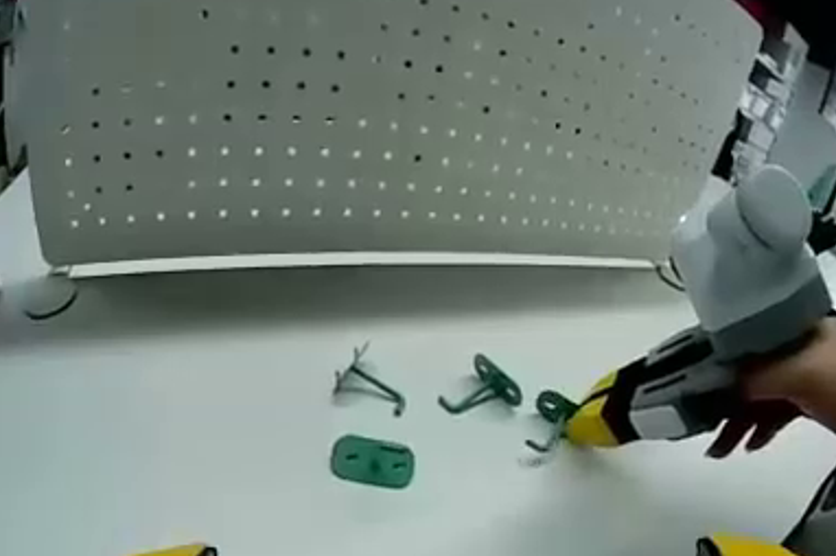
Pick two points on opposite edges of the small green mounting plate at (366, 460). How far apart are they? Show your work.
Actual size ≈ 4.6 cm
Opposite edges: (331, 454), (415, 470)
Size in pixels = √((415 − 331)² + (470 − 454)²) = 86 px
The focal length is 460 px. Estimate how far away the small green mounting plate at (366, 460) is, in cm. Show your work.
Distance from the camera = focal length × actual size / size in pixels = 460 × 4.6 / 86 = 24.6 cm
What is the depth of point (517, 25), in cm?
31.3
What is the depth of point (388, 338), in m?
0.334
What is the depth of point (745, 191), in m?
0.159
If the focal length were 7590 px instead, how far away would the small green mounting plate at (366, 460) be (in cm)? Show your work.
Distance from the camera = focal length × actual size / size in pixels = 7590 × 4.6 / 86 = 406.0 cm
